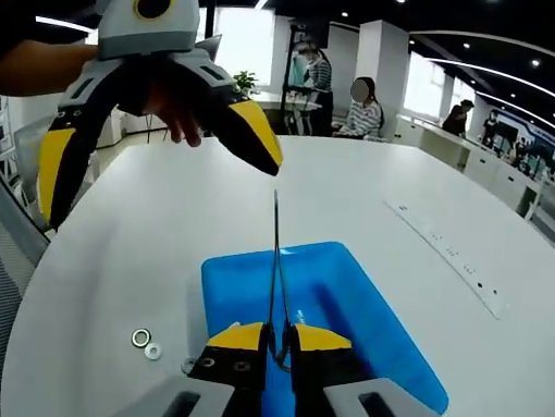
Operator: camera to point (103, 148) distance pls
Use feet. Roughly is fine.
Robot: The depth is 10 ft.
Operator: Compute the depth of point (389, 234) in camera coordinates. Use feet. Roughly is fine.
Robot: Its depth is about 1 ft.
Operator: please estimate depth for point (334, 34)
Use feet. Roughly is fine.
Robot: It's roughly 11 ft from the lens.
Operator: For this image, determine the depth of point (312, 57). Use feet. Roughly is fine.
Robot: Around 5 ft.
